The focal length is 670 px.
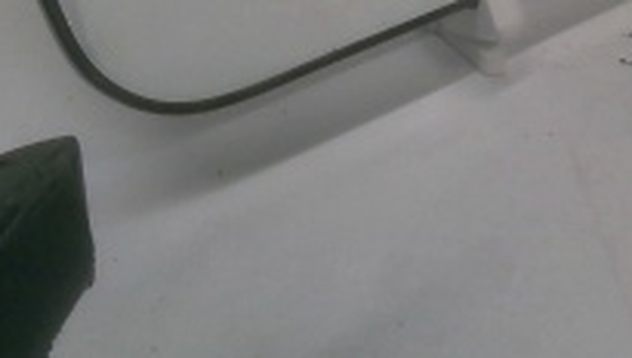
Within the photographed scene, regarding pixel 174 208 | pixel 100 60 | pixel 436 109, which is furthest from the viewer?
pixel 436 109

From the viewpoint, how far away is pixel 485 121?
20.7cm

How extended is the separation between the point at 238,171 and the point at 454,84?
3.03 inches

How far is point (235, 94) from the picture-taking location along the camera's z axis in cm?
17.4

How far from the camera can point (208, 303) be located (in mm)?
167

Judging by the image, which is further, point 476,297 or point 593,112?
point 593,112

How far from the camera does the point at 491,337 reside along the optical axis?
164mm

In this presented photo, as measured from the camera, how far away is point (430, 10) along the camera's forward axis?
195 mm

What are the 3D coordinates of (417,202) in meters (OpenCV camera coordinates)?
(0.028, 0.006, 0.188)

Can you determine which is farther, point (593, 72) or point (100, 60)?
point (593, 72)

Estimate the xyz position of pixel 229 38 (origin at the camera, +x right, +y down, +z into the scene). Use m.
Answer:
(-0.022, -0.036, 0.170)

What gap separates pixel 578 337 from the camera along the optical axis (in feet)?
0.542

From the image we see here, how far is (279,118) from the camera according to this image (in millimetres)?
204

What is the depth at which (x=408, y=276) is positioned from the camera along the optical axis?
17.3cm

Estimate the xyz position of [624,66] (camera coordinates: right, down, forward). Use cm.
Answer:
(10.6, -3.9, 22.6)

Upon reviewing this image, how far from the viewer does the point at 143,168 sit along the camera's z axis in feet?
0.625

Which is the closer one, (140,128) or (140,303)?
(140,303)

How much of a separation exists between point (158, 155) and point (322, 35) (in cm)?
5.8

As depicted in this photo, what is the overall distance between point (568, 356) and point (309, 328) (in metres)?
0.062

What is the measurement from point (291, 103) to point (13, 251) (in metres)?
0.140

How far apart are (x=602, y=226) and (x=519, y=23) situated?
66 millimetres

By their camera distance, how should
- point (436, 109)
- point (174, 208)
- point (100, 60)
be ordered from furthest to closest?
1. point (436, 109)
2. point (174, 208)
3. point (100, 60)
